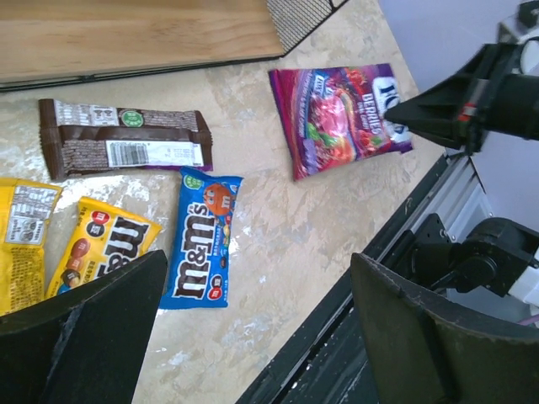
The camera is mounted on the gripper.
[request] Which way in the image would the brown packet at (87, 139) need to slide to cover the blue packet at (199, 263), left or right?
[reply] right
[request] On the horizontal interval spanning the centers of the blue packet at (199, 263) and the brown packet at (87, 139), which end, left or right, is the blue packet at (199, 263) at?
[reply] right
